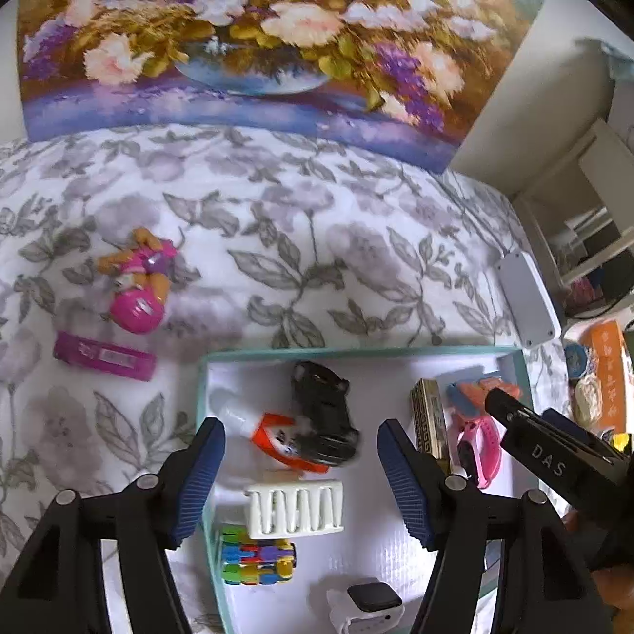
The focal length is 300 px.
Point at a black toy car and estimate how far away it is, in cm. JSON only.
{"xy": [332, 441], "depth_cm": 16.6}
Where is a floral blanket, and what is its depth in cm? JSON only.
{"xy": [307, 243], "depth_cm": 24.1}
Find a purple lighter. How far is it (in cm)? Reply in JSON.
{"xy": [77, 350], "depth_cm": 16.0}
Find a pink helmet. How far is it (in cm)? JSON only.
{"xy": [134, 311], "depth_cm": 16.0}
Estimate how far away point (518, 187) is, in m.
0.409
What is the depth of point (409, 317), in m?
0.245
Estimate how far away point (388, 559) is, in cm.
17.5
